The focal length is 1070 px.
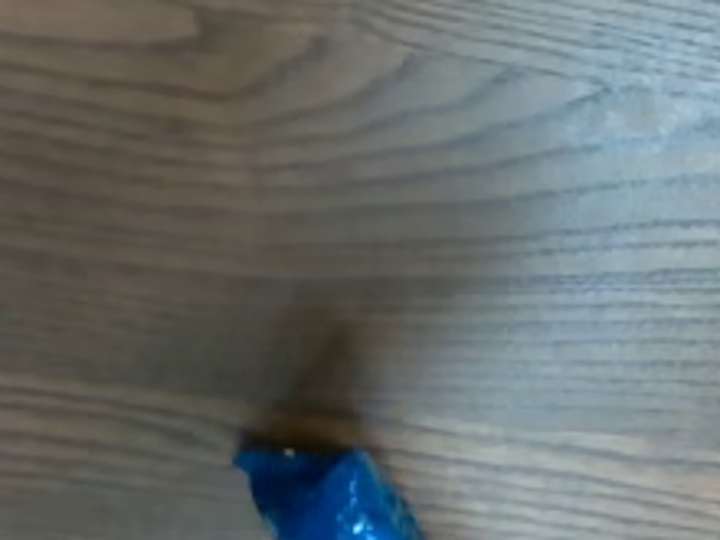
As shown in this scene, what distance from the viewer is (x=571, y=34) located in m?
0.349

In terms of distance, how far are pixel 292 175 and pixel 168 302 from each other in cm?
5.8

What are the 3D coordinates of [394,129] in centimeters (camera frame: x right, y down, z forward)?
(1.3, -4.6, 35.7)

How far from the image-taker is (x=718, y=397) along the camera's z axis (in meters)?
0.361

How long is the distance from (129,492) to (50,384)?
4.3 cm

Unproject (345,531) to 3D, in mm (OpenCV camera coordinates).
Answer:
(-3, 79, 332)

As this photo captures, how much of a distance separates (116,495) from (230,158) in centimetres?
11.8

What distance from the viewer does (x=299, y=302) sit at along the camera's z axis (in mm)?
367

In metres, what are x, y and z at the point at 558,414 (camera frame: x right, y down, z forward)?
(0.069, 0.050, 0.365)

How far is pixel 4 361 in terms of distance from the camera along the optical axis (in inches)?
14.79

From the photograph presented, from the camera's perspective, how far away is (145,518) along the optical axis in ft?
1.245

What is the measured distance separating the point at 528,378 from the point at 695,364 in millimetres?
59

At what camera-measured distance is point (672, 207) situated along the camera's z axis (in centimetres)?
35.3

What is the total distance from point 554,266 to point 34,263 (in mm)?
166

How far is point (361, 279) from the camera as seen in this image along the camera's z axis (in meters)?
0.364

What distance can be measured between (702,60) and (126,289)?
0.670 ft

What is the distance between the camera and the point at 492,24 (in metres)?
0.350

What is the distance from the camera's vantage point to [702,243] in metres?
0.354
